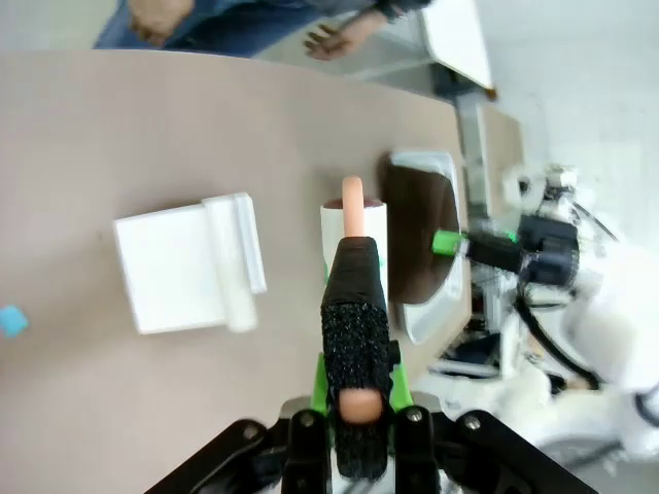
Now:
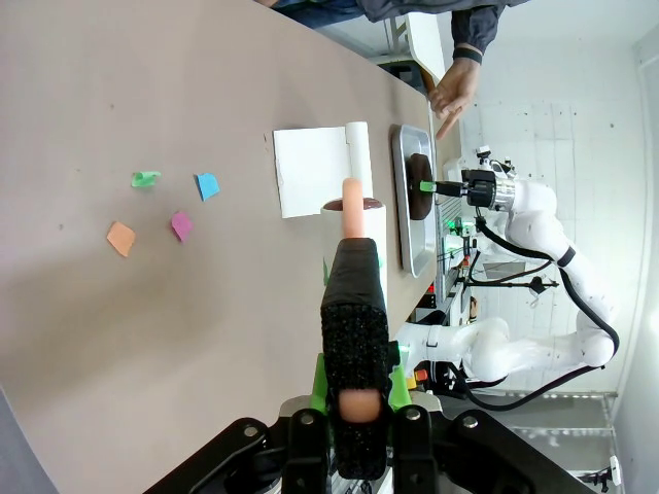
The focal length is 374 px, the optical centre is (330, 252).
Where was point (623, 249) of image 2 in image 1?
out of view
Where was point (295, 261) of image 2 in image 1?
[175, 378]
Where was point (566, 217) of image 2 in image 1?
[637, 222]
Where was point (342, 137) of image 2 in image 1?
[204, 219]
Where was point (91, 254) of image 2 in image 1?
out of view
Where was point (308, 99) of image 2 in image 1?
[194, 154]
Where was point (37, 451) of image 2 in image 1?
out of view
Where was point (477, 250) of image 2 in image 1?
hidden
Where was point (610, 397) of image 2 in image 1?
out of view
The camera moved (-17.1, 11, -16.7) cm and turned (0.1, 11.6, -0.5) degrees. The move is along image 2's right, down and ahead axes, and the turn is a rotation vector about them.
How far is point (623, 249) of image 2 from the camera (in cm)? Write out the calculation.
In image 1: out of view, so can't triangulate
Estimated depth ≈ 301.5 cm
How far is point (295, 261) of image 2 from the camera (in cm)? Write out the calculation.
In image 1: (175, 378)
Lens distortion: too large to triangulate
Estimated depth ≈ 45.8 cm
